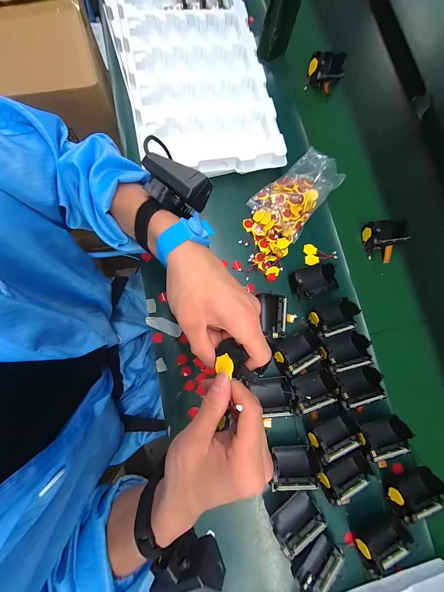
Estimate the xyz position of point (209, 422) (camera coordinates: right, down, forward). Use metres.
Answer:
(-0.010, 0.105, 0.185)

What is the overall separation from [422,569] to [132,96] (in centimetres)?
87.1

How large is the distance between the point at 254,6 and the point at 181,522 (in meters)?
0.88

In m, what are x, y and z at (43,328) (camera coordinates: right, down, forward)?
(-0.169, 0.031, 0.212)

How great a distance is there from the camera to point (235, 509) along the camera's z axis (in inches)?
13.30

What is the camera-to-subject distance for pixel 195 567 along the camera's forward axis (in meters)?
0.19

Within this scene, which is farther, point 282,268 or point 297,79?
point 297,79

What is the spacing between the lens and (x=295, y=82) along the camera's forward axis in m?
0.47

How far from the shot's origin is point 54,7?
0.38 meters

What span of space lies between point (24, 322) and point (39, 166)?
0.16m

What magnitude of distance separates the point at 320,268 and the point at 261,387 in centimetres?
22.6

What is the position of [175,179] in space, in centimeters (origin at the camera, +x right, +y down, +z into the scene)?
(-4.4, -11.0, 21.1)

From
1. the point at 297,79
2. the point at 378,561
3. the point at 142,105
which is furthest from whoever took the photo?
the point at 297,79

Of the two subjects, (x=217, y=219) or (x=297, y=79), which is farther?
(x=297, y=79)

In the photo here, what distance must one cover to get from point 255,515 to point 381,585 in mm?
196

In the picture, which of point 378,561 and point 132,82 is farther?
point 132,82

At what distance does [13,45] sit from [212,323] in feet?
2.08

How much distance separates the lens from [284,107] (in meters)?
0.47

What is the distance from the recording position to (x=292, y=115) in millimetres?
474

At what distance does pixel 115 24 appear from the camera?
426 mm

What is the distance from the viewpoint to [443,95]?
0.73m

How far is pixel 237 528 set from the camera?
1.092 ft

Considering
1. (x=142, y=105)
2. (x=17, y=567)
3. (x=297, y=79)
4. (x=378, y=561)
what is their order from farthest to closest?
(x=297, y=79) → (x=142, y=105) → (x=378, y=561) → (x=17, y=567)
